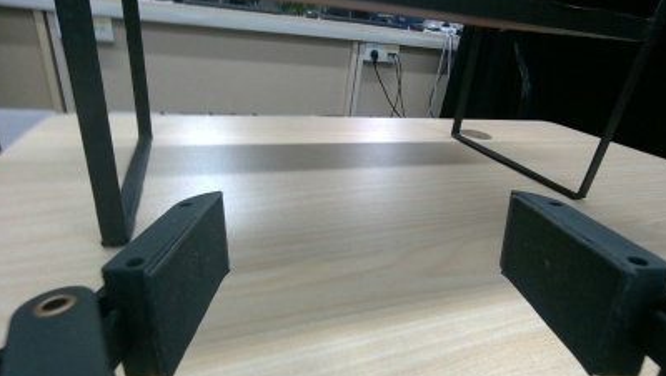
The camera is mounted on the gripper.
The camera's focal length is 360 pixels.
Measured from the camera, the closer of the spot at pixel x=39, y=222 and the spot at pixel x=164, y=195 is the spot at pixel x=39, y=222.
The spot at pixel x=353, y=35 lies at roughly 147.4 centimeters from the camera.
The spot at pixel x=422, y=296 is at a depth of 19.7 centimeters.
